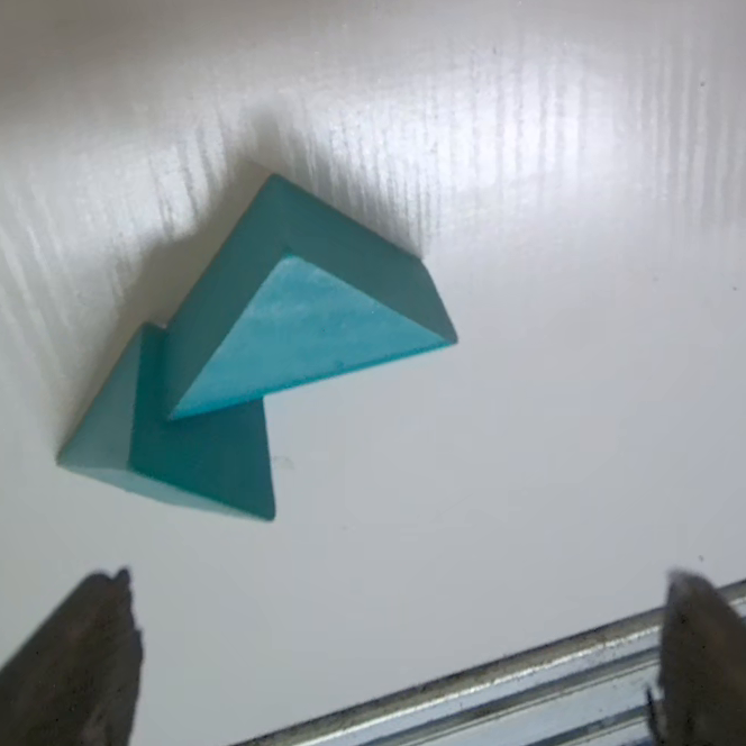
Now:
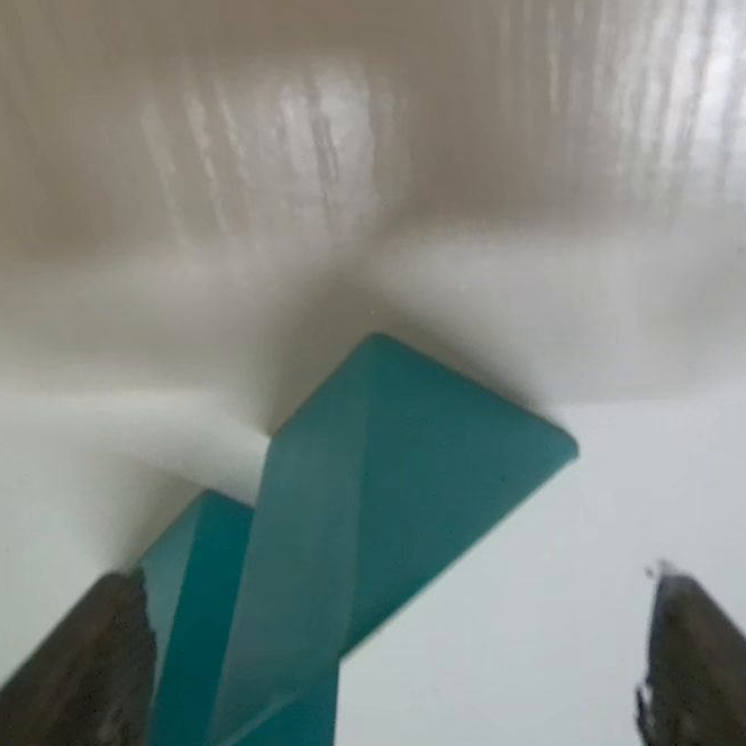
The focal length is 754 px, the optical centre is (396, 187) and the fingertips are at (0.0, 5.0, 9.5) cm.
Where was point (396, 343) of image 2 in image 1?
[292, 186]
